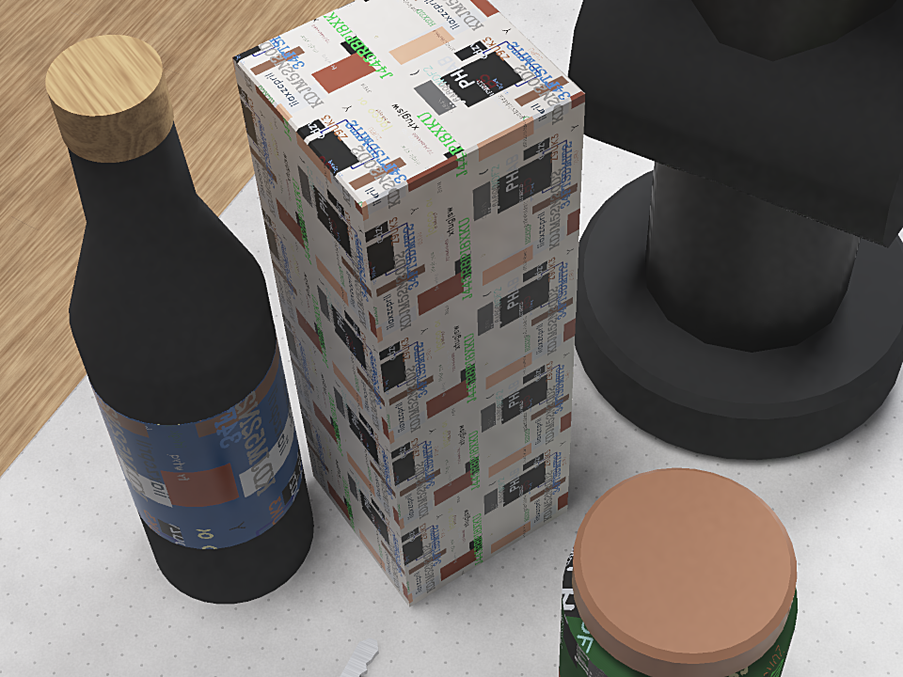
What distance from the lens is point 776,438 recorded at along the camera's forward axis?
590 mm

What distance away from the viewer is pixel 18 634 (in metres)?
0.572

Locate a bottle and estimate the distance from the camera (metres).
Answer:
(177, 338), 0.459 metres

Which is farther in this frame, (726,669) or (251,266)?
(251,266)

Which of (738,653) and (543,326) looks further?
(543,326)

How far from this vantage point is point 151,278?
1.468 feet

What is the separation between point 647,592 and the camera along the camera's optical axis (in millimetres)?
427

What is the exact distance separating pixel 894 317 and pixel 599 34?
180 mm

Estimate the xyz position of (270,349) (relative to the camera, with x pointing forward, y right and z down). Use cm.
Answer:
(49.4, -5.6, 0.3)

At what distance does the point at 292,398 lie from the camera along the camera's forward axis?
630 mm

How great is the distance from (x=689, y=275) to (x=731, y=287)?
0.053ft

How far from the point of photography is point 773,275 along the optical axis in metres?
0.557

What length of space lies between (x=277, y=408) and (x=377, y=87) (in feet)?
0.426

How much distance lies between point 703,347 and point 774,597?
182mm

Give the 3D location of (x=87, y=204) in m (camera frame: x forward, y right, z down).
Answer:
(0.435, -0.099, -0.036)

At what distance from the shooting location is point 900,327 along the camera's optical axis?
0.597 metres

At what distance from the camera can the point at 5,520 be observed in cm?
60.1

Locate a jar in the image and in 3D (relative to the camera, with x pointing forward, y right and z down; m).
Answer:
(678, 582), at (0.429, 0.061, 0.065)

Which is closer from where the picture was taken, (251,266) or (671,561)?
(671,561)
